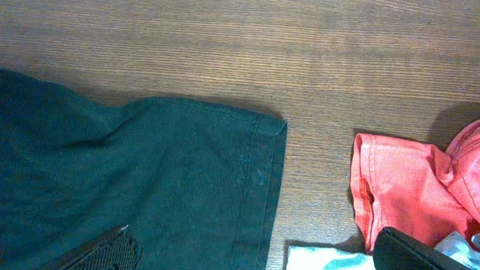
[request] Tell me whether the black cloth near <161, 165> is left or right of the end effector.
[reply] Left.
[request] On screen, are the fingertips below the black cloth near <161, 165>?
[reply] Yes.
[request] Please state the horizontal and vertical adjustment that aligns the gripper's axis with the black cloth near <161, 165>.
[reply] Left: 0.089 metres, then down: 0.050 metres.
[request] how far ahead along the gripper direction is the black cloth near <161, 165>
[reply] About 0.145 metres.
